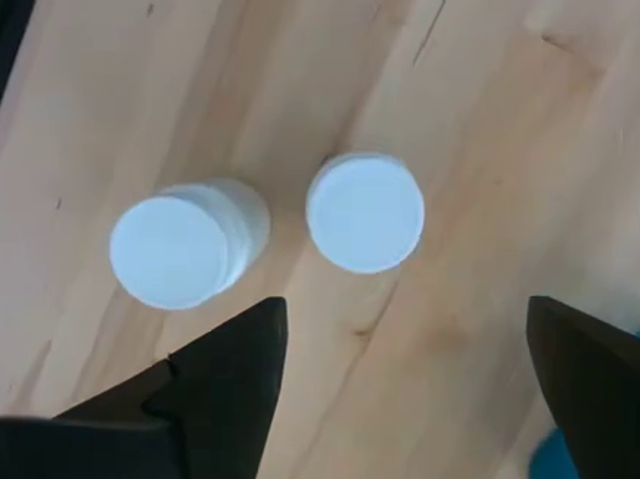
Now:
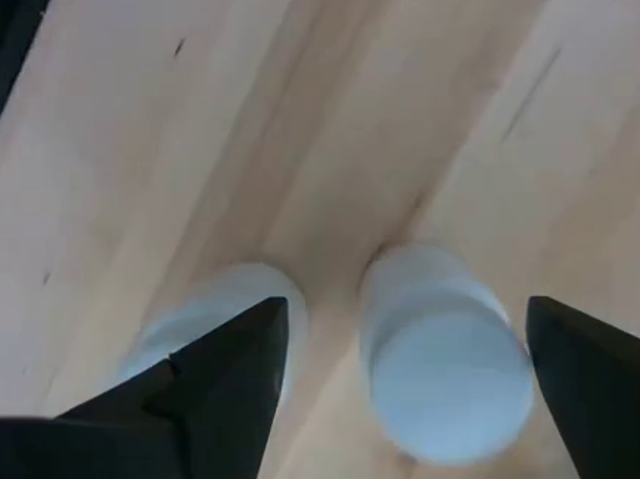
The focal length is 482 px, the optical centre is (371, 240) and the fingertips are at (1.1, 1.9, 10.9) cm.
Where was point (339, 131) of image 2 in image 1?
[284, 65]
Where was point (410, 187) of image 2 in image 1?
[344, 107]
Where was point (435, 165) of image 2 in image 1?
[361, 88]
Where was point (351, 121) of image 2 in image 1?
[293, 56]
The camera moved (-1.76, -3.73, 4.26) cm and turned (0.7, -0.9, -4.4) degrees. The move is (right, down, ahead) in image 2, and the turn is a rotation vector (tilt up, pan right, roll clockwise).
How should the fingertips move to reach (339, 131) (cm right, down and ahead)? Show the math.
Match in image 1: (284, 65)
Lens distortion: small
With the camera's turn undone = (284, 65) rotated by (-0.7, 0.9, 4.4) degrees = (306, 66)
Shift in y = 66 - 131 = -65 px
Pixels from centre = 66 - 240 = -174 px
Depth = (focal length * move down - pixels from centre * move ahead) / shift = (482 * (-3.73) - (-174) * 4.26) / (-65) = (-1797.86 - (-741.24)) / (-65) = -1056.62 / (-65) = 16.3 cm
Right of the camera = (x - centre x) * depth / focal length = (339 - 371) * 16.3 / 482 = -1.1 cm
Down from the camera = (y - centre y) * depth / focal length = (131 - 240) * 16.3 / 482 = -3.7 cm
From the fingertips = (right, down, depth) - fingertips = (-1.1, -3.7, 16.3) - (1.1, 1.9, 10.9) = (-2.2, -5.6, 5.4) cm
Between the fingers? no
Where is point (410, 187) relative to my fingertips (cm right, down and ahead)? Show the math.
Match in image 1: (344, 107)
Lens distortion: small
With the camera's turn undone = (344, 107) rotated by (-0.7, 0.9, 4.4) degrees = (362, 112)
Shift in y = 112 - 187 = -75 px
Pixels from centre = 112 - 240 = -128 px
Depth = (focal length * move down - pixels from centre * move ahead) / shift = (482 * (-3.73) - (-128) * 4.26) / (-75) = (-1797.86 - (-545.28)) / (-75) = -1252.58 / (-75) = 16.7 cm
Right of the camera = (x - centre x) * depth / focal length = (410 - 371) * 16.7 / 482 = 1.4 cm
Down from the camera = (y - centre y) * depth / focal length = (187 - 240) * 16.7 / 482 = -1.8 cm
From the fingertips = (right, down, depth) - fingertips = (1.4, -1.8, 16.7) - (1.1, 1.9, 10.9) = (0.3, -3.7, 5.8) cm
Between the fingers? no
